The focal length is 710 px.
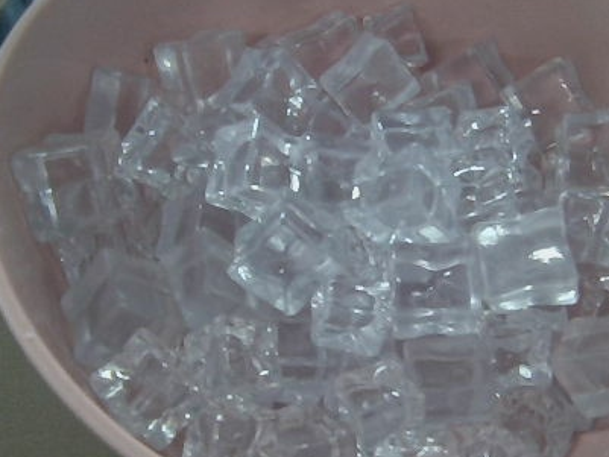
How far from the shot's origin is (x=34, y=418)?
225 mm

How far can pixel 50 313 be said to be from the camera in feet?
0.532

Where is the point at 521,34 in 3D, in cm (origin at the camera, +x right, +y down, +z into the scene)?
(7.4, -6.7, 24.5)

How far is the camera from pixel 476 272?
0.194 metres

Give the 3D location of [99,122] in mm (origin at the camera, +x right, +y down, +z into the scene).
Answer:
(-58, -30, 207)

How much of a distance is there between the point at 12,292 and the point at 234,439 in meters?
0.064

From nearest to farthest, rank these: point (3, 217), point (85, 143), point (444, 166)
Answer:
point (3, 217) < point (85, 143) < point (444, 166)

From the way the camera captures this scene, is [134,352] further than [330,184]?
No

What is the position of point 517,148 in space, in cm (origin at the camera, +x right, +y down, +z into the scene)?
(6.6, -2.5, 21.9)

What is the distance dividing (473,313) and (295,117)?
83 mm

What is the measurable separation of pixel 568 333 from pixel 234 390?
0.092m

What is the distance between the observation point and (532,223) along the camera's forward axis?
0.640 feet

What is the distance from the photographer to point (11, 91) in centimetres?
17.5

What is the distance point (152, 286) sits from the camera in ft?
0.593

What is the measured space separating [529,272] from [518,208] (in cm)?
2.3

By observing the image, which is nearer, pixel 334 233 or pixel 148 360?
pixel 148 360

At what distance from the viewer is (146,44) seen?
0.222 meters

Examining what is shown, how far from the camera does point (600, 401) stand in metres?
0.184

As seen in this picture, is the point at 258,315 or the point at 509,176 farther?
the point at 509,176

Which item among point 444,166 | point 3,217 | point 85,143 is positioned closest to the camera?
point 3,217

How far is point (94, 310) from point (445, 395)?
0.091m

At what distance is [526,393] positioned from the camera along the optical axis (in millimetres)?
187

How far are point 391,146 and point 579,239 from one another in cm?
6.0
